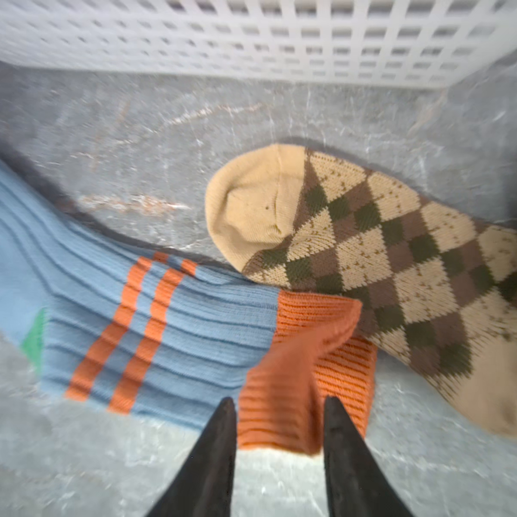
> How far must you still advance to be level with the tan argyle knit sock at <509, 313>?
0.045 metres
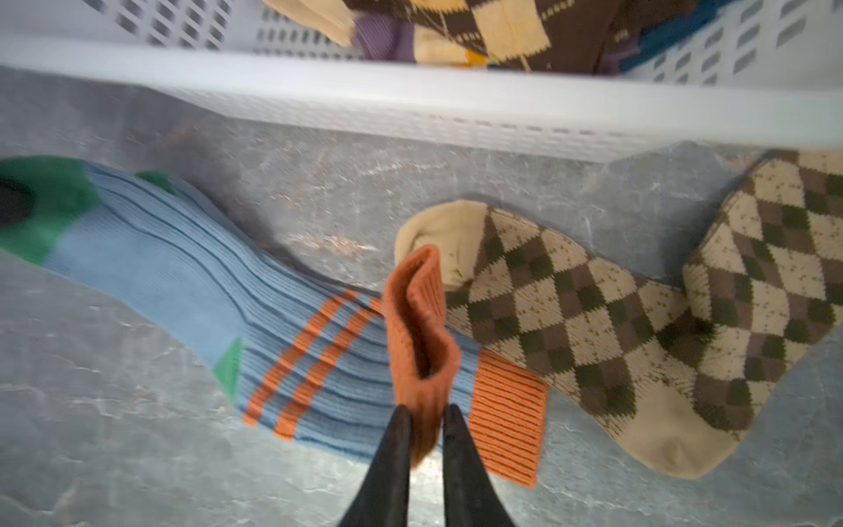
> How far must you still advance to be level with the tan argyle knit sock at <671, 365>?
0.050 metres
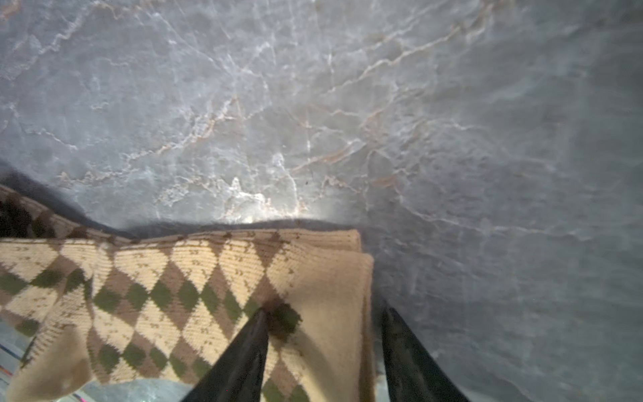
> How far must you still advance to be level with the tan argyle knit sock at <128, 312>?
0.019 metres
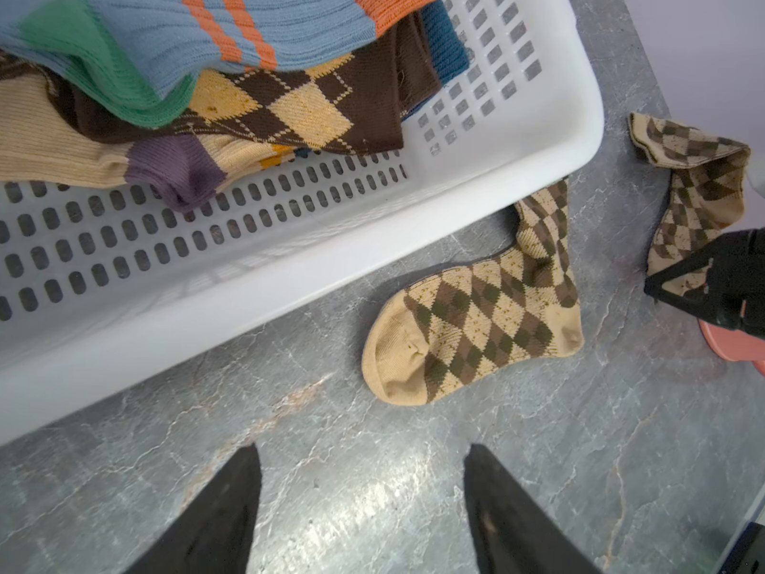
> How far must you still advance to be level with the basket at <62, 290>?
0.076 metres
